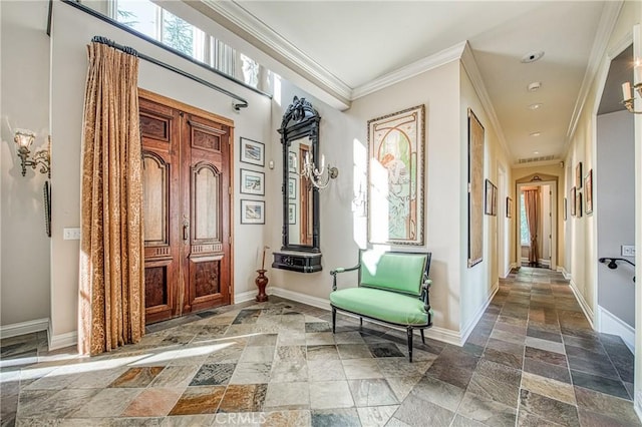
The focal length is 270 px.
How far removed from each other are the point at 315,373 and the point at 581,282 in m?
4.54

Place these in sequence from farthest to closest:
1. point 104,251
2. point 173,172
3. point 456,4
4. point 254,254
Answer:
point 254,254, point 173,172, point 104,251, point 456,4

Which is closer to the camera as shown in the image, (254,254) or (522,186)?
(254,254)

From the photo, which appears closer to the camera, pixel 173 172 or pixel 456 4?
pixel 456 4

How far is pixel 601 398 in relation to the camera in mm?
1870

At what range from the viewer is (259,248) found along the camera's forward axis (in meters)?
4.53

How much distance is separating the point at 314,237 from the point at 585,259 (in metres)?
3.92

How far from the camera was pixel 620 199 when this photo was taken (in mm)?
2879

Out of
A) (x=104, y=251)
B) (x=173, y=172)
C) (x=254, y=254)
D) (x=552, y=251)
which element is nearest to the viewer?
(x=104, y=251)

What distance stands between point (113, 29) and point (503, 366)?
5177 mm

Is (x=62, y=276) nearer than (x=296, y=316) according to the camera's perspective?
Yes

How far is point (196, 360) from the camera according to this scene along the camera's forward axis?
2406 mm

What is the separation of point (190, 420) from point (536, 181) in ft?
30.3

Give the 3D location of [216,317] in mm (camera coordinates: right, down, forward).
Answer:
(-1356, 1343, 3512)

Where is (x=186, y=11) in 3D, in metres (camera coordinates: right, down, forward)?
(-1.00, -1.51, 2.02)

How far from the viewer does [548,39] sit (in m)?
2.59

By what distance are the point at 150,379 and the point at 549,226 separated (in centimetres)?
1084

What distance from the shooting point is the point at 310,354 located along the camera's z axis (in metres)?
2.51

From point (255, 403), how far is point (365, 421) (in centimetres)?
73

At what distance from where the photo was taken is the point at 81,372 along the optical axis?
7.29 feet

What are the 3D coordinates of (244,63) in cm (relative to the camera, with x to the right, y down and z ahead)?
(-130, -254, 459)

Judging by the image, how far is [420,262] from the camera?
2816mm

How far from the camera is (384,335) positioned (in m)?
2.95
